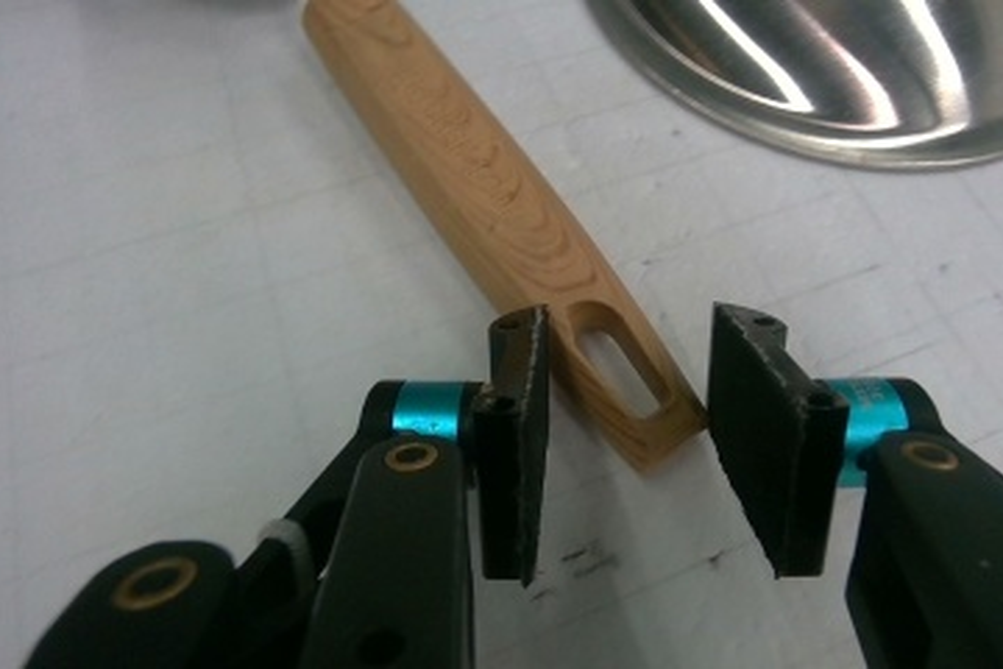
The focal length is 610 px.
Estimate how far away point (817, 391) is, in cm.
7.0
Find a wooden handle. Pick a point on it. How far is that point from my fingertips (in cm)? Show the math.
Where the fingertips would meet: at (615, 369), depth ~ 11.2 cm
Wooden handle: at (516, 238), depth ~ 11.0 cm
Forward = object depth - fingertip depth = 11.0 - 11.2 = -0.2 cm
Right of the fingertips ~ -1.8 cm
Down from the fingertips ~ -2.4 cm
Total distance = sqrt(forward**2 + right**2 + down**2) = sqrt((-0.2)**2 + (-1.8)**2 + (-2.4)**2) = 3.0 cm
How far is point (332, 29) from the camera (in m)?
0.13
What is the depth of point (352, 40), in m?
0.12
